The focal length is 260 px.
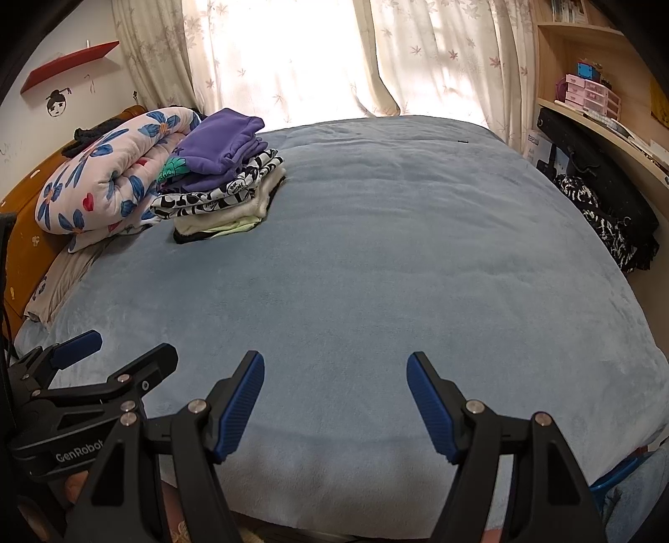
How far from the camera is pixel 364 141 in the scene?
836 millimetres

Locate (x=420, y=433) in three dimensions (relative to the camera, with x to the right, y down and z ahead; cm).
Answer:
(8.9, 15.2, 22.6)

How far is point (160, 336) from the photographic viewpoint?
37.4 centimetres

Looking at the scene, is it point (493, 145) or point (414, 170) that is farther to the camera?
point (493, 145)

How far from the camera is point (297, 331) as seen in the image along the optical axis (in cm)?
34.4

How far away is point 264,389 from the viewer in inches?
11.19

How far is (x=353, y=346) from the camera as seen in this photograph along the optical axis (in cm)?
31.5

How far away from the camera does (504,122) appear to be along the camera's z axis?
90.2 cm

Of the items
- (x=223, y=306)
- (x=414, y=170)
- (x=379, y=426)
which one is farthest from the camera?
(x=414, y=170)

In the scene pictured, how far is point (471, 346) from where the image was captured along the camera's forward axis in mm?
290

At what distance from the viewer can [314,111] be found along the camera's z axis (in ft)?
3.677

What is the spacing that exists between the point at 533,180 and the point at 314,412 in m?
0.854

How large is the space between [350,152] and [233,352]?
719mm

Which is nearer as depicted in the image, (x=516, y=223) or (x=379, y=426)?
(x=379, y=426)

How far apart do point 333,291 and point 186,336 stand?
0.254 metres

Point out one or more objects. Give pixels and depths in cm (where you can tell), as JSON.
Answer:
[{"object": "blue blanket", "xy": [397, 272], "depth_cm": 39.7}, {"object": "black chair", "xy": [593, 166]}]

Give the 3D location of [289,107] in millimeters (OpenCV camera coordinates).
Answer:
(-245, -962, 1104)

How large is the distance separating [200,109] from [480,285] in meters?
1.595
